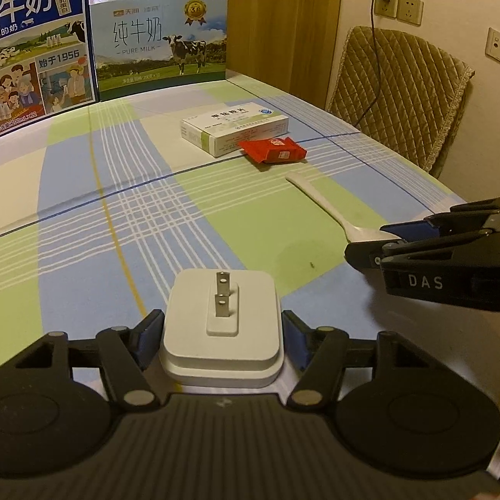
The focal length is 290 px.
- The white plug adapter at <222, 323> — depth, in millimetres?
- approx. 130 mm
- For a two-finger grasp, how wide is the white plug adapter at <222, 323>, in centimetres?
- approx. 6 cm
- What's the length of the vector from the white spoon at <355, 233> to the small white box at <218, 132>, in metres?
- approx. 0.18 m
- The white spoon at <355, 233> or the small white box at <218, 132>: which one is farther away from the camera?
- the small white box
